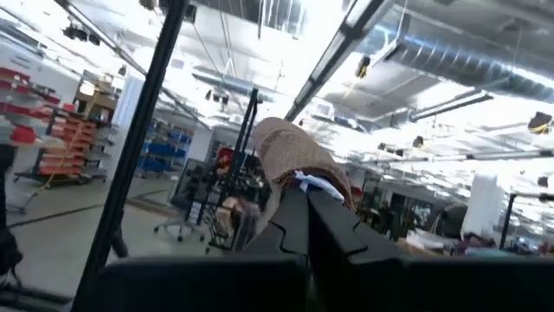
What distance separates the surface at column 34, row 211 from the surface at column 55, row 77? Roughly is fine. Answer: 2.4 m
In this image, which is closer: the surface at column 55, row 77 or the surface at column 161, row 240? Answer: The surface at column 161, row 240
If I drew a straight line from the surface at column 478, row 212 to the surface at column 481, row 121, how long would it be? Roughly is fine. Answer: 1.4 m
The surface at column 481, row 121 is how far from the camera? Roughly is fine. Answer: 4.1 m
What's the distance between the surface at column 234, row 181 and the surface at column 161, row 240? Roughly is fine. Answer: 1.3 m
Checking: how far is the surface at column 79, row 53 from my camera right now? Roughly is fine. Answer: 4.5 m
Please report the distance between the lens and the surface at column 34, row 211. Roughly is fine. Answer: 3.0 m
